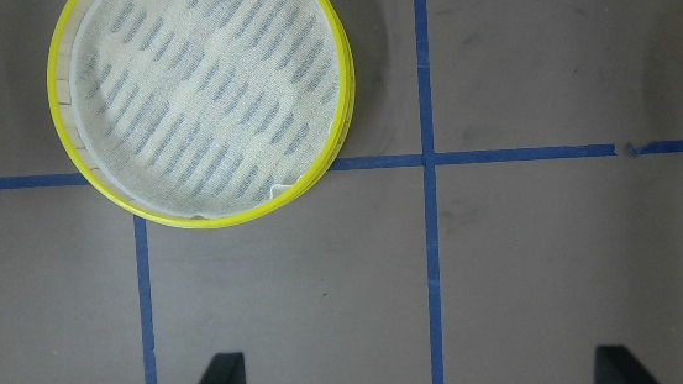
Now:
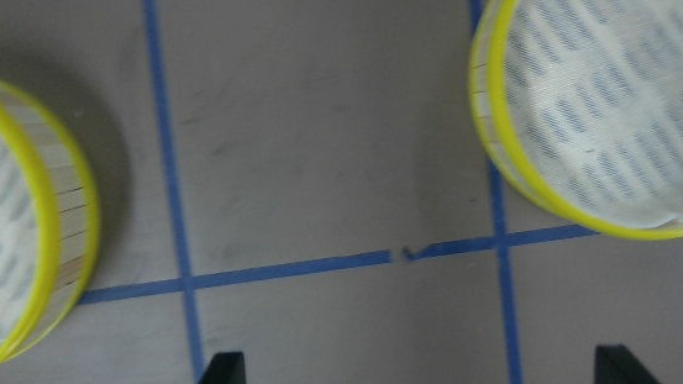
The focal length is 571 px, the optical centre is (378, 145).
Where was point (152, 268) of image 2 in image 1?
[397, 143]
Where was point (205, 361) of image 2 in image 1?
[439, 231]
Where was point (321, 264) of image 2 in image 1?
[551, 152]
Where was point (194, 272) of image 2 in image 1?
[436, 149]
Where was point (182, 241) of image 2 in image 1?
[427, 120]
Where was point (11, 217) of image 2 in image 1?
[291, 80]
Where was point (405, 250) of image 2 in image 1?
[629, 145]
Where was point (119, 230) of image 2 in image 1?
[371, 106]
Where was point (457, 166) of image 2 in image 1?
[682, 71]
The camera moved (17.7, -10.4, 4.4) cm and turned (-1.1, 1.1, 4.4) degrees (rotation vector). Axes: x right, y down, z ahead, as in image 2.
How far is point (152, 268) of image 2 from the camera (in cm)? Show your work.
Match in image 1: (397, 143)
Lens distortion: small
Corrected for the turn = (397, 143) rotated by (1.1, -1.1, -4.4) degrees = (385, 131)
Parallax in x = 385 - 152 = 233 px
Pixels from centre = 385 - 378 = 7 px
Depth = (focal length * move right - pixels from centre * move ahead) / parallax = (571 * 17.7 - 7 * 4.4) / 233 = (10106.7 - 30.8) / 233 = 10075.9 / 233 = 43.2 cm
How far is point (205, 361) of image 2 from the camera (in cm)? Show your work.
Match in image 1: (439, 231)
Lens distortion: small
Corrected for the turn = (439, 231) rotated by (1.1, -1.1, -4.4) degrees = (434, 215)
Parallax in x = 434 - 205 = 229 px
Pixels from centre = 434 - 378 = 56 px
Depth = (focal length * move right - pixels from centre * move ahead) / parallax = (571 * 17.7 - 56 * 4.4) / 229 = (10106.7 - 246.4) / 229 = 9860.3 / 229 = 43.1 cm
